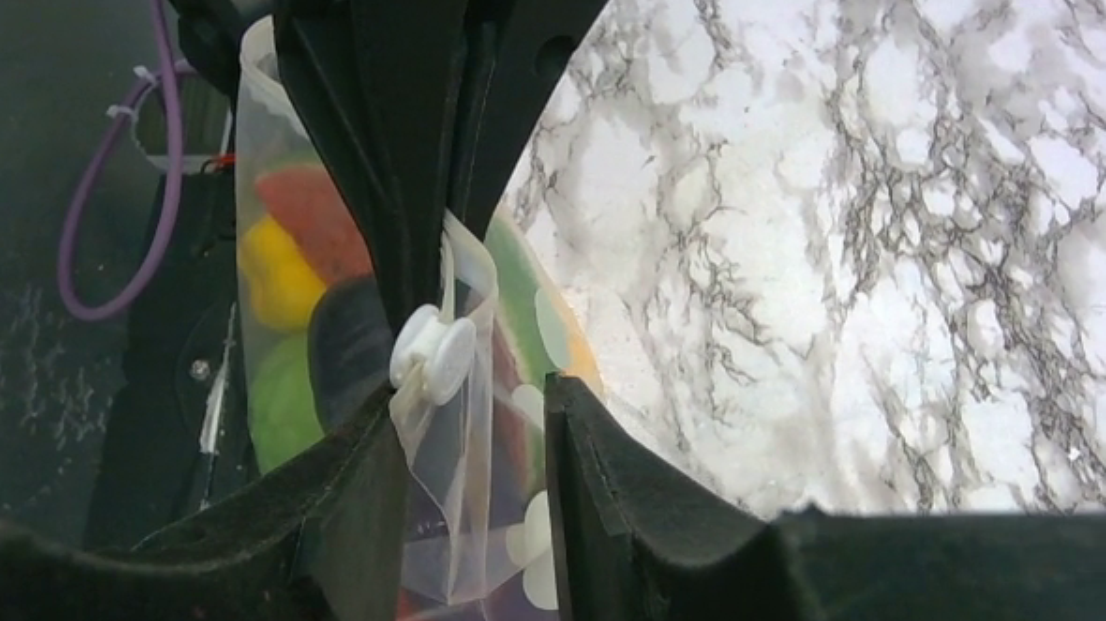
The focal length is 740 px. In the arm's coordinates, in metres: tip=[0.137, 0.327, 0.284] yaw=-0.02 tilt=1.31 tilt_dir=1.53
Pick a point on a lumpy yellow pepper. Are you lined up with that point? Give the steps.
Lumpy yellow pepper: pixel (283, 284)
Spot straight below the gripper: (483, 394)
Gap right in the picture ~ -0.069 m
Gap up in the picture ~ 0.068 m
Picture right, in the arm's axes = (cos(yaw), sin(yaw)) = (cos(-0.02), sin(-0.02)) = (1.000, -0.020)
Picture up, in the arm's axes = (-sin(yaw), cos(yaw)) = (0.020, 1.000)
Move = gap right * picture right + gap up * picture up = -0.069 * (1.000, -0.020) + 0.068 * (0.020, 1.000) = (-0.068, 0.069) m
Goal = tip + move = (0.137, 0.327) + (-0.068, 0.069) = (0.069, 0.396) m
Length of the move = sqrt((-0.068)**2 + 0.069**2) = 0.097 m
Lined up (within 0.02 m)? 0.097 >= 0.02, so no
